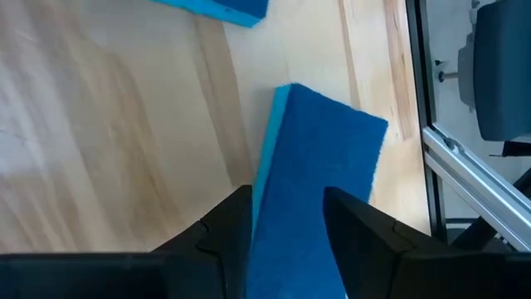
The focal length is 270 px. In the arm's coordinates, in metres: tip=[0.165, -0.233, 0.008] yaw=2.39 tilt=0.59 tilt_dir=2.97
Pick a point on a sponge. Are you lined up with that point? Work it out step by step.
Sponge: at (323, 159)
Spot straight below the gripper: (283, 196)
Offset right in the picture ~ 0.021 m
Offset up in the picture ~ 0.016 m
Picture right, in the arm's axes = (cos(yaw), sin(yaw)) = (cos(2.39), sin(2.39)) = (-0.731, 0.683)
Picture up, in the arm's axes = (-sin(yaw), cos(yaw)) = (-0.683, -0.731)
Move = offset right * picture right + offset up * picture up = 0.021 * (-0.731, 0.683) + 0.016 * (-0.683, -0.731) = (-0.026, 0.003) m
Goal = tip + move = (0.165, -0.233) + (-0.026, 0.003) = (0.139, -0.230) m
Distance to move = sqrt((-0.026)**2 + 0.003**2) = 0.026 m
Lined up (within 0.02 m)? 0.026 >= 0.02, so no
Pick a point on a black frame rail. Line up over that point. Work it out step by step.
Black frame rail: at (421, 66)
Spot straight below the gripper: (283, 196)
Offset right in the picture ~ 0.119 m
Offset up in the picture ~ 0.074 m
Picture right, in the arm's axes = (cos(yaw), sin(yaw)) = (cos(2.39), sin(2.39)) = (-0.731, 0.683)
Picture up, in the arm's axes = (-sin(yaw), cos(yaw)) = (-0.683, -0.731)
Move = offset right * picture right + offset up * picture up = 0.119 * (-0.731, 0.683) + 0.074 * (-0.683, -0.731) = (-0.138, 0.027) m
Goal = tip + move = (0.165, -0.233) + (-0.138, 0.027) = (0.027, -0.206) m
Distance to move = sqrt((-0.138)**2 + 0.027**2) = 0.141 m
Lined up already (within 0.02 m)? 0.141 >= 0.02, so no
